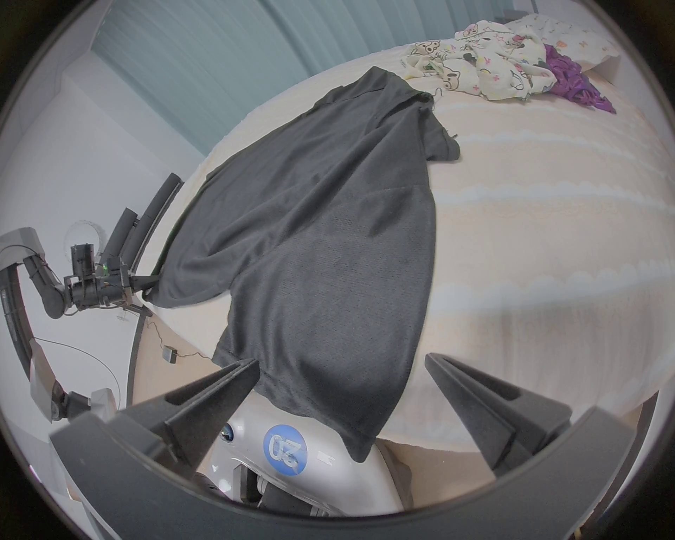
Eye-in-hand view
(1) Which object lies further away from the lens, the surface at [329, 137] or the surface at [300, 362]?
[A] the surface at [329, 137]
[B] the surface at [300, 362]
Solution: [A]
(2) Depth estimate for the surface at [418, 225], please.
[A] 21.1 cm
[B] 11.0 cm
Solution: [B]
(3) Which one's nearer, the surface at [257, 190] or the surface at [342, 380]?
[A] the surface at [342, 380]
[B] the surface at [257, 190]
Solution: [A]
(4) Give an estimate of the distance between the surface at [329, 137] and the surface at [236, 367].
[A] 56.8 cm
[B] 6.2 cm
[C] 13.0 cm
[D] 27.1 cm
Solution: [D]
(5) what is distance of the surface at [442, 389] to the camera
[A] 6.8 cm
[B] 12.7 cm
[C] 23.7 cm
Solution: [A]
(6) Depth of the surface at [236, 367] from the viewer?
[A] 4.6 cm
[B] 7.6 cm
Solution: [B]
